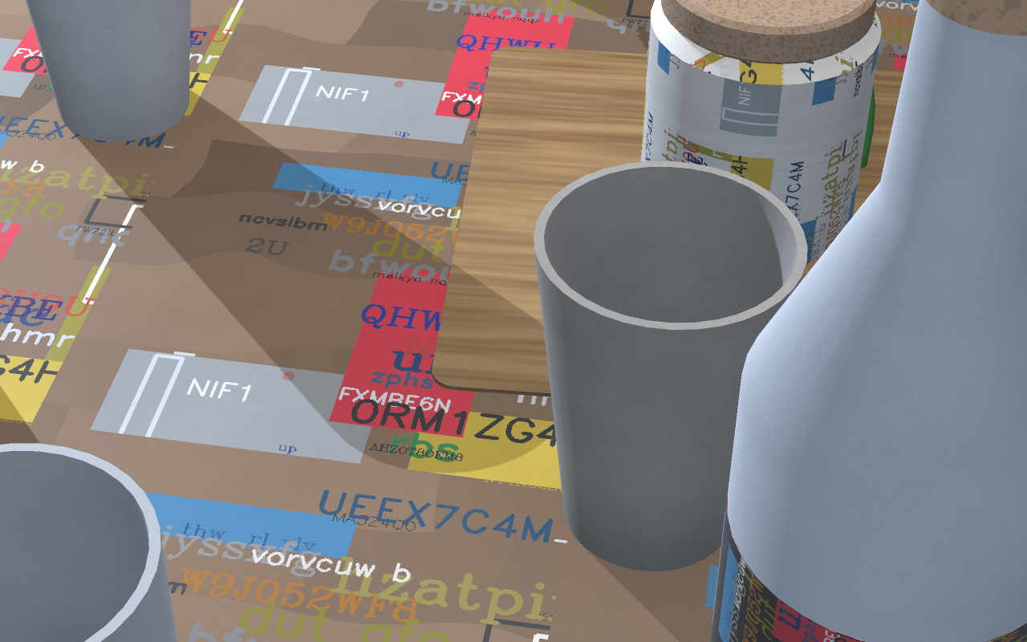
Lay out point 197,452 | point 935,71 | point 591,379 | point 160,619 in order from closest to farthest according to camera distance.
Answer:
point 935,71 → point 160,619 → point 591,379 → point 197,452

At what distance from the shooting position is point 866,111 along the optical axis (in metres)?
0.710

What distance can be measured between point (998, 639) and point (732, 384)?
0.167m

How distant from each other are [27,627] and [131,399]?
0.128m

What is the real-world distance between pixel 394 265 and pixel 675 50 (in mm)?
136

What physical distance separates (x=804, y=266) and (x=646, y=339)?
0.178ft

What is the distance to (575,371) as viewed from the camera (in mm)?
571

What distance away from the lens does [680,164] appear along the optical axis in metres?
0.600

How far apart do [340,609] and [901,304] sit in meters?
0.284

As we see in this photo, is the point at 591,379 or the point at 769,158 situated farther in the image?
the point at 769,158

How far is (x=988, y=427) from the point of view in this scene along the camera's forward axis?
1.232ft

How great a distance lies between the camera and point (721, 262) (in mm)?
611

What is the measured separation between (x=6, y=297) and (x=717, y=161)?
26.6 cm

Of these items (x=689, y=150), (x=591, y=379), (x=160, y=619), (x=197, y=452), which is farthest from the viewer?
(x=689, y=150)

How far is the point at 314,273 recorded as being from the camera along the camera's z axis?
0.735m

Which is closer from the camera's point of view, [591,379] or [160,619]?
[160,619]

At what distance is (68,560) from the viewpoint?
0.551 m

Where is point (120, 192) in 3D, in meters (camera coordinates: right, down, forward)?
(-0.155, -0.051, 0.772)

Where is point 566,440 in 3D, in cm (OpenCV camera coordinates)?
(1.6, 3.7, 60.2)

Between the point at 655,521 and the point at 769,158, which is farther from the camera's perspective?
the point at 769,158

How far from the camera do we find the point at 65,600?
563mm

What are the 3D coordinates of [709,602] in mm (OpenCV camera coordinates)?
(61, 88, 612)

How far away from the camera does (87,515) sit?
536 mm
